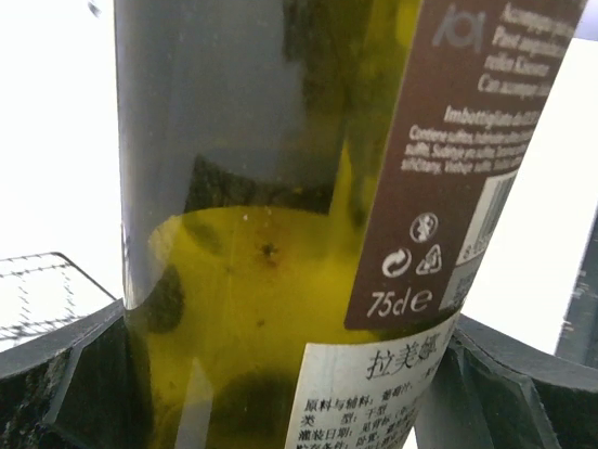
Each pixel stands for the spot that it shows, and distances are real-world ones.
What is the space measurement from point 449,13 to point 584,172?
56.4 centimetres

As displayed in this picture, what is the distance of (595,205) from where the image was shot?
476 millimetres

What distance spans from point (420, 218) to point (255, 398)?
39mm

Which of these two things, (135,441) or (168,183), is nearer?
(168,183)

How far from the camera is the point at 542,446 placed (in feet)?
0.193

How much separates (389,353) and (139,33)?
0.193ft

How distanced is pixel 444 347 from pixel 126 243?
63mm

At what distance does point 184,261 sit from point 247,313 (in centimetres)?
1.2

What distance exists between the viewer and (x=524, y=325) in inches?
15.95

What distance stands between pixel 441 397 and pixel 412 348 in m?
0.042

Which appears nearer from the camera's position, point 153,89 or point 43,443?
point 153,89

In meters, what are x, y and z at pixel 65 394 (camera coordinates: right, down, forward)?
(-0.048, 0.035, 0.085)

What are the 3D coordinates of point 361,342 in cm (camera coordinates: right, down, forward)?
(0.9, 1.8, 6.3)

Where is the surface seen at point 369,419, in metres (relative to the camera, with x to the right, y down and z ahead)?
(0.012, 0.034, 0.072)

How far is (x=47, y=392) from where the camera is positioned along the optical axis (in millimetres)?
80

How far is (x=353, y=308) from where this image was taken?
0.199 feet

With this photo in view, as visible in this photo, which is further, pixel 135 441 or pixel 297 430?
pixel 135 441

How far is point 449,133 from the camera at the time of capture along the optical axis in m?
0.053

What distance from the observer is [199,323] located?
0.066m

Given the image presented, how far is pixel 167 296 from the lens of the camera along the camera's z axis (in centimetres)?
6.8

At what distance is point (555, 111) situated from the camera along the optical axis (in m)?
0.572
